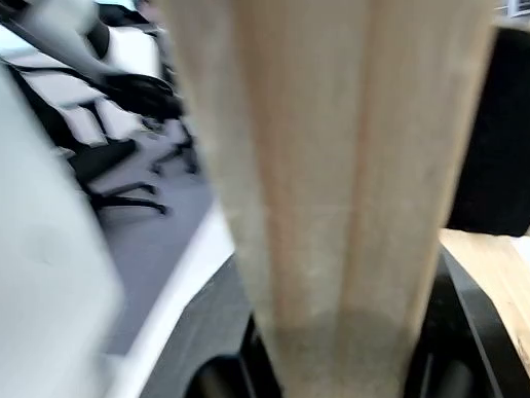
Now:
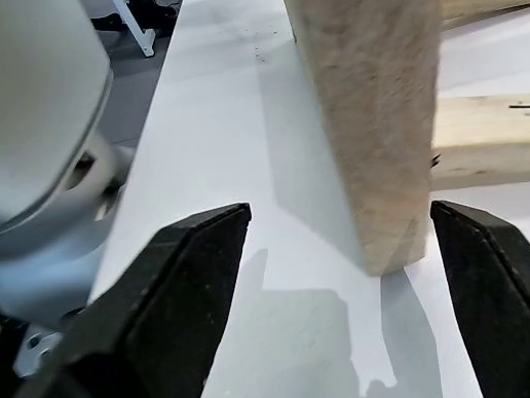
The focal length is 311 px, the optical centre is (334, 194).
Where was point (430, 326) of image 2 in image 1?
out of view
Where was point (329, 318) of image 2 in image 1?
out of view
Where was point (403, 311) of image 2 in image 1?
out of view
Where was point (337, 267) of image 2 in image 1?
out of view
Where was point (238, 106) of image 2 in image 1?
hidden
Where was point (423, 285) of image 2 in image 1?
out of view
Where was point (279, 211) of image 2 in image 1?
out of view
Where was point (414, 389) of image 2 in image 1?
out of view
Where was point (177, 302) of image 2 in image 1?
on the gripper
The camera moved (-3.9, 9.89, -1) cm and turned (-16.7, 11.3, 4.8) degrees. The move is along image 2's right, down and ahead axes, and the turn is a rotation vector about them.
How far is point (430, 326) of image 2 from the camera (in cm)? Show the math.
Same point in image 1: out of view, so can't triangulate
Depth ≈ 11.8 cm
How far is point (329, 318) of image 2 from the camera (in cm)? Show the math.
Same point in image 1: out of view, so can't triangulate
Depth ≈ 12.6 cm
